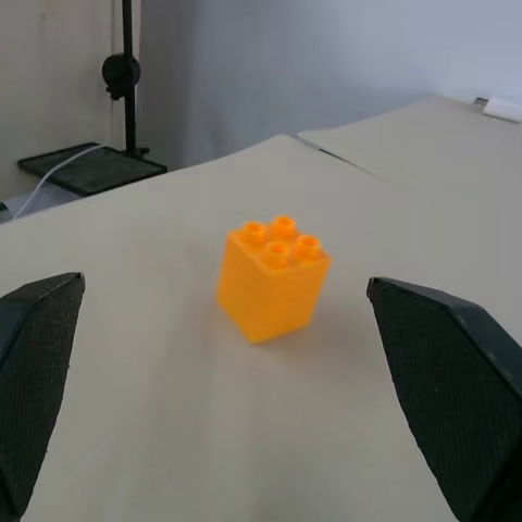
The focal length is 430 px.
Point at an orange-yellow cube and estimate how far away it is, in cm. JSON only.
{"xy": [276, 265], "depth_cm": 18.0}
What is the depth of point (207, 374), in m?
0.18
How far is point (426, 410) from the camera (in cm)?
7.8
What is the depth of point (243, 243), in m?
0.19
